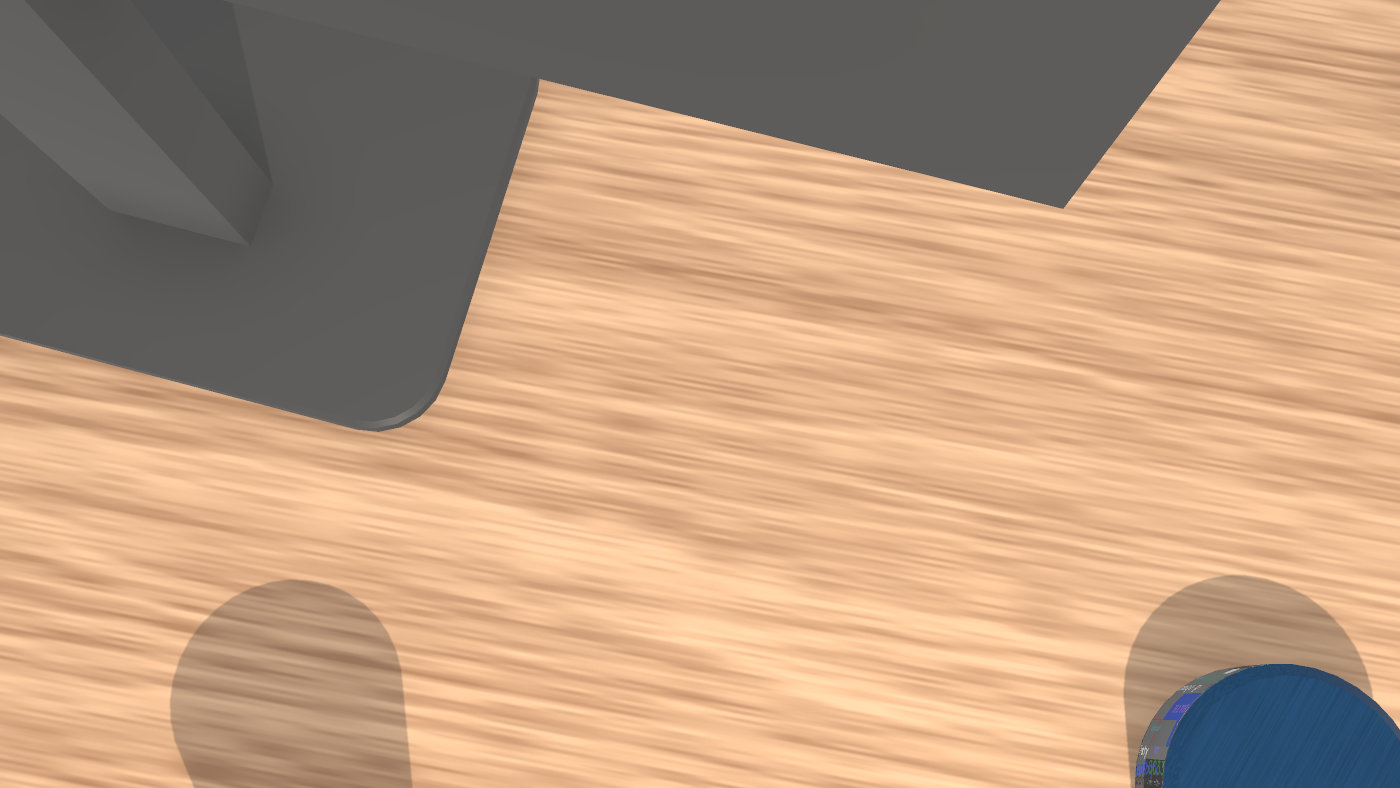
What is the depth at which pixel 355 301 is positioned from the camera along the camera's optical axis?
0.476 meters

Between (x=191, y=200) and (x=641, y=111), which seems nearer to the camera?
(x=191, y=200)

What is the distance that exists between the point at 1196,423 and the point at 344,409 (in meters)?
0.310

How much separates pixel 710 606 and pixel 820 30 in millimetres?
235

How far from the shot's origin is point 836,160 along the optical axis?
1.648ft

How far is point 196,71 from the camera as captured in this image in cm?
49.7

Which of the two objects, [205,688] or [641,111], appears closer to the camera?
[205,688]

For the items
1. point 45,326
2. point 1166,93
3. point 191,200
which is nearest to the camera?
point 191,200

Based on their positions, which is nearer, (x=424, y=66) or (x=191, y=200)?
(x=191, y=200)

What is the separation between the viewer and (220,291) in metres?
0.476

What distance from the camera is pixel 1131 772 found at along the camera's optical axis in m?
0.449

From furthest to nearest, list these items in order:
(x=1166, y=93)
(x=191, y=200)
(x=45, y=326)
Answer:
(x=1166, y=93) > (x=45, y=326) > (x=191, y=200)

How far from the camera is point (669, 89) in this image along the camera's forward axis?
0.330 meters

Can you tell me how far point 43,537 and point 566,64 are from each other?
274 millimetres

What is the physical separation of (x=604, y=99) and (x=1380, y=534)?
330mm

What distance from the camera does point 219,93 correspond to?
1.622 feet

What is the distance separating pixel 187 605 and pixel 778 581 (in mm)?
208

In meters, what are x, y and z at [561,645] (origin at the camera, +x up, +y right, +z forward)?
(-0.088, -0.049, 0.457)

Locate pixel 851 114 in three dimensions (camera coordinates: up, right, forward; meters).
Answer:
(0.068, 0.037, 0.318)

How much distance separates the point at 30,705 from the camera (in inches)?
17.70

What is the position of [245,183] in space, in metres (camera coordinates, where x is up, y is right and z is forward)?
(0.075, -0.161, 0.462)

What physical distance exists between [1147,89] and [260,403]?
32.9cm

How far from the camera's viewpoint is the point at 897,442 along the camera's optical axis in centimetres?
47.6
